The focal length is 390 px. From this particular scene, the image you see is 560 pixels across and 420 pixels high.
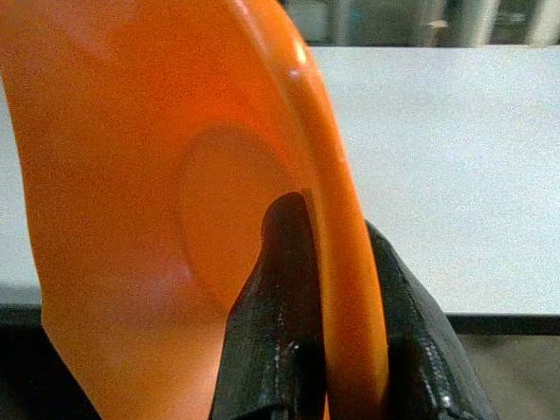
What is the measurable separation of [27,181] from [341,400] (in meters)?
0.170

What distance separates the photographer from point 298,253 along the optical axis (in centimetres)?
7.0

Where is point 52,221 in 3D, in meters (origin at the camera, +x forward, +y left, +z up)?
(0.176, 0.103, -0.005)

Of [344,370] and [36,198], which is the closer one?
[344,370]

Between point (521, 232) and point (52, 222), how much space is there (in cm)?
28.3

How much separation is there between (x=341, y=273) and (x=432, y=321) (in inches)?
0.64

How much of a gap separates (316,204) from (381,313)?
2.0cm

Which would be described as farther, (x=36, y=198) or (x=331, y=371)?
(x=36, y=198)

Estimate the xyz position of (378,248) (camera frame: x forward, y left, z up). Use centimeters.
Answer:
(7.1, -1.8, -0.7)

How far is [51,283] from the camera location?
0.183 metres

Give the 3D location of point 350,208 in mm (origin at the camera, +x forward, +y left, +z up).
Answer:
(59, -11, 0)

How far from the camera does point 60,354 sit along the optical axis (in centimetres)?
18.3

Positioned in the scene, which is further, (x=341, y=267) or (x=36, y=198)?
(x=36, y=198)

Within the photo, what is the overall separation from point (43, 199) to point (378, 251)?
16.2 cm

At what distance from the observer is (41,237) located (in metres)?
0.179

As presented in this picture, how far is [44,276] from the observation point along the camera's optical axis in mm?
183

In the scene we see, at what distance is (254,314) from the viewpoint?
2.41 inches

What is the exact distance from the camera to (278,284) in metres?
0.064

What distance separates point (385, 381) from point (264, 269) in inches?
1.03

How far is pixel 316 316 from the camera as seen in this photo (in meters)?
0.060

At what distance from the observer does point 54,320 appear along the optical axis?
7.29 inches
